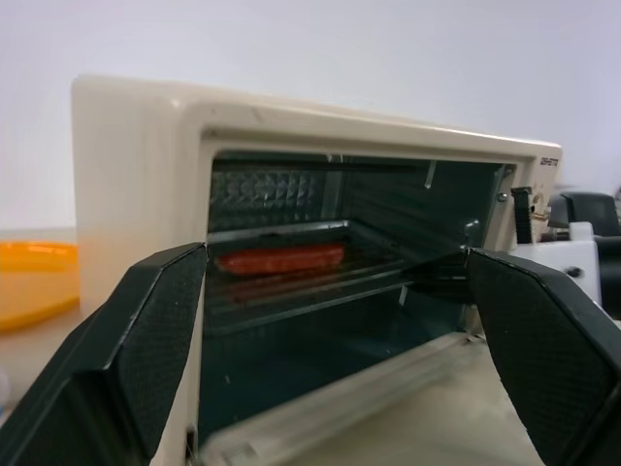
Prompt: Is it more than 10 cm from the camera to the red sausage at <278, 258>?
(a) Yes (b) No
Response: (a)

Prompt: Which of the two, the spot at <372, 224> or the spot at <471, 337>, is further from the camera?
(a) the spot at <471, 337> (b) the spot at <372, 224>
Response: (b)

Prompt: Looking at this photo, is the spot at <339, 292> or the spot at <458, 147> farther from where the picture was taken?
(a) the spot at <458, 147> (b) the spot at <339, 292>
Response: (b)

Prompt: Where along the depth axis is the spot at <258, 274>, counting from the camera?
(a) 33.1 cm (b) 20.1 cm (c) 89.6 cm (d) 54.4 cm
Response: (a)

